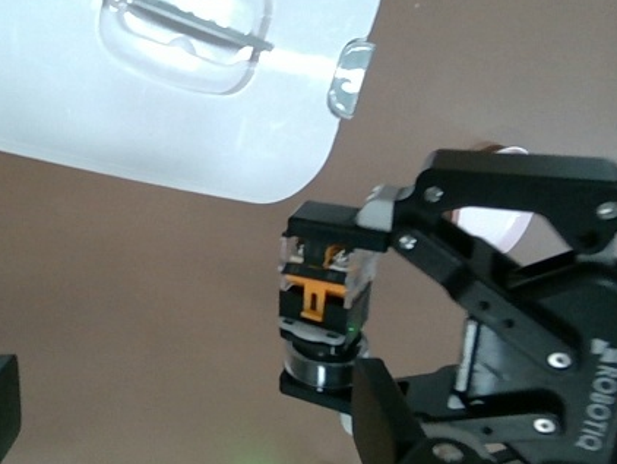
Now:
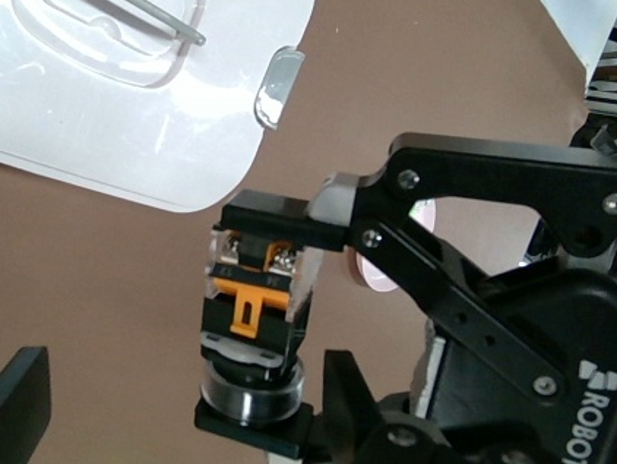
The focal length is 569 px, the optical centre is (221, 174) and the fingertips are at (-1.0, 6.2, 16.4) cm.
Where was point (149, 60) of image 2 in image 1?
[224, 70]
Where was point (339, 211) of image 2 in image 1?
[381, 219]
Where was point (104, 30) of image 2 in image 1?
[181, 48]
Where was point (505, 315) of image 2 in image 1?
[526, 302]
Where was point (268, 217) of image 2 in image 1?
[324, 226]
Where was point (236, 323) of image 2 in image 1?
[306, 310]
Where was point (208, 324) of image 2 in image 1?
[284, 310]
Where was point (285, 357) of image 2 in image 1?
[347, 336]
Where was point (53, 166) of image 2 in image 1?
[146, 172]
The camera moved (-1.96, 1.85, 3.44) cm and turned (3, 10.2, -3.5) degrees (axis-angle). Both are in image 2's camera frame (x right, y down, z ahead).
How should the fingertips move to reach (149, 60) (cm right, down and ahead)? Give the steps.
Same point in image 1: (224, 70)
Lens distortion: small
With the camera's turn undone = (224, 70) rotated by (-3, -10.2, 3.5) degrees = (128, 97)
Disparity in y = 97 - 60 = 37 px
Pixels from centre = 97 - 174 = -77 px
Depth = (focal length * move down - pixels from centre * move ahead) / disparity = (569 * 1.85 - (-77) * 3.44) / 37 = (1052.65 - (-264.88)) / 37 = 1317.53 / 37 = 35.6 cm
Right of the camera = (x - centre x) * depth / focal length = (149 - 221) * 35.6 / 569 = -4.5 cm
Down from the camera = (y - centre y) * depth / focal length = (60 - 174) * 35.6 / 569 = -7.1 cm
Offset = (right, down, depth) - fingertips = (-4.5, -7.1, 35.6) - (-1.0, 6.2, 16.4) = (-3.5, -13.3, 19.2) cm
Would closing now pinch that exact spot? no
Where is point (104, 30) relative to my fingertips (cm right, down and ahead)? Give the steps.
Same point in image 1: (181, 48)
Lens distortion: small
With the camera's turn undone = (181, 48) rotated by (-3, -10.2, 3.5) degrees = (85, 71)
Disparity in y = 71 - 30 = 41 px
Pixels from centre = 71 - 174 = -103 px
Depth = (focal length * move down - pixels from centre * move ahead) / disparity = (569 * 1.85 - (-103) * 3.44) / 41 = (1052.65 - (-354.32)) / 41 = 1406.97 / 41 = 34.3 cm
Right of the camera = (x - centre x) * depth / focal length = (104 - 221) * 34.3 / 569 = -7.1 cm
Down from the camera = (y - centre y) * depth / focal length = (30 - 174) * 34.3 / 569 = -8.7 cm
Offset = (right, down, depth) - fingertips = (-7.1, -8.7, 34.3) - (-1.0, 6.2, 16.4) = (-6.1, -14.9, 17.9) cm
Would closing now pinch that exact spot? no
